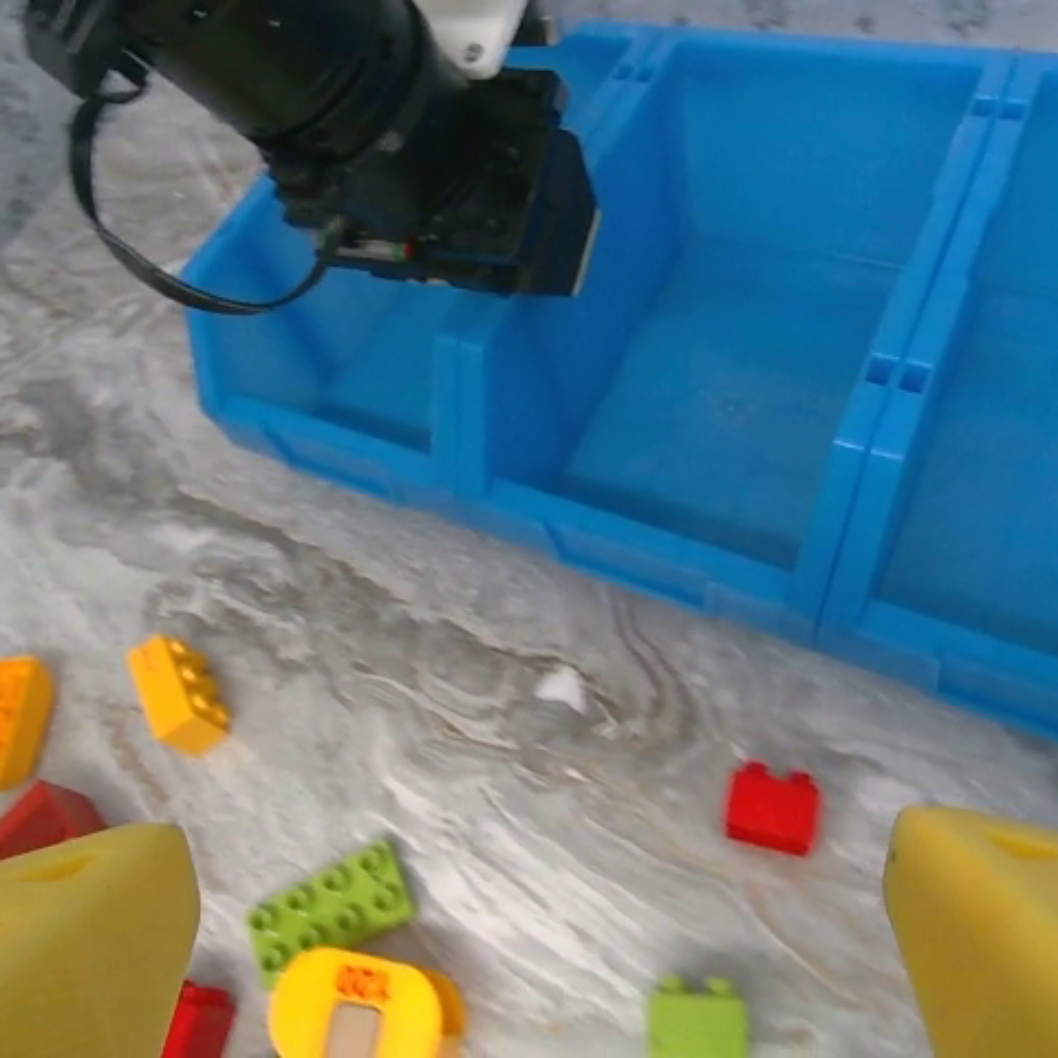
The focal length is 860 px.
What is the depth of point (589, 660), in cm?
37.2
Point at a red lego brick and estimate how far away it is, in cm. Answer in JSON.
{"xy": [774, 814], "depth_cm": 29.6}
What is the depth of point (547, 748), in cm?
35.7
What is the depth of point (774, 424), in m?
0.394
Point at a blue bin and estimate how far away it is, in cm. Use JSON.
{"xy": [871, 395], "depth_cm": 26.8}
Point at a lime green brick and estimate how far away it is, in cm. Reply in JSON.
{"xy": [358, 898], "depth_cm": 33.4}
